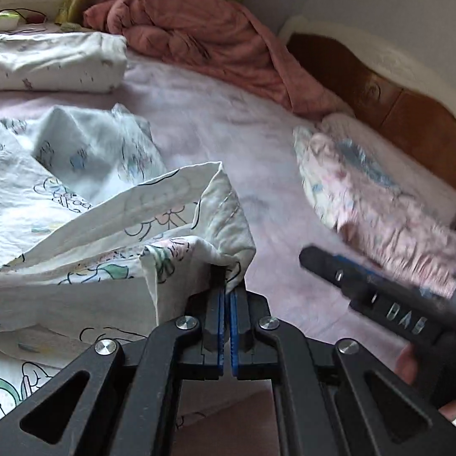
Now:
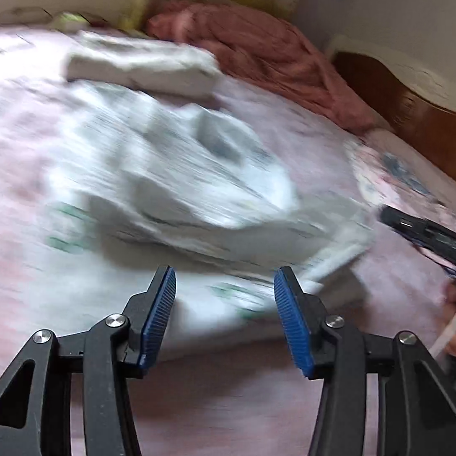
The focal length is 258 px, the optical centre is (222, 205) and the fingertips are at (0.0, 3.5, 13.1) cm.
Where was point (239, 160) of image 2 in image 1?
[101, 172]
